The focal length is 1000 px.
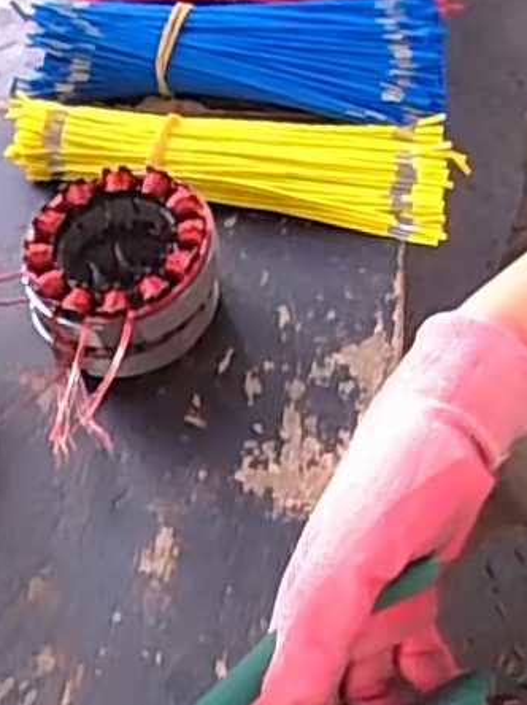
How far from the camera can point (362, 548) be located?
0.299m

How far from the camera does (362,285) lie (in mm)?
491

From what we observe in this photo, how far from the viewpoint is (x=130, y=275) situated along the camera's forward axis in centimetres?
51.4

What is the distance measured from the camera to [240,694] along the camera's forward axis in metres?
0.322

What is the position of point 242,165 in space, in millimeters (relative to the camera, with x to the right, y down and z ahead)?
(-11, -98, 522)

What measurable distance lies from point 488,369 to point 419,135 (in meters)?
0.223

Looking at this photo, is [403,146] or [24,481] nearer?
[24,481]

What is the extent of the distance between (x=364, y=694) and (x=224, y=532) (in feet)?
0.312

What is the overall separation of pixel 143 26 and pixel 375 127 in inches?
5.82

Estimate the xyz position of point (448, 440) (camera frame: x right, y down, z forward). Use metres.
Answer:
(0.059, 0.028, 0.323)

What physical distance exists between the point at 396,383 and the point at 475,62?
1.153m

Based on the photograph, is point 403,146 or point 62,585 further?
point 403,146

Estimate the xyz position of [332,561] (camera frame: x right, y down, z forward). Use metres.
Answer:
(0.020, 0.061, 0.300)

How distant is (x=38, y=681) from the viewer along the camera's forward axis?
1.325 ft

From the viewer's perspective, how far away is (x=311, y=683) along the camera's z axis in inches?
11.50

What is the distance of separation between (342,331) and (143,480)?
0.117 metres

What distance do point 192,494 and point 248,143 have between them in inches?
7.66

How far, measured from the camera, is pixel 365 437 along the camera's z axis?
0.329m

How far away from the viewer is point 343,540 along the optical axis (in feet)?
0.990

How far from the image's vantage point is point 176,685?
39.4cm
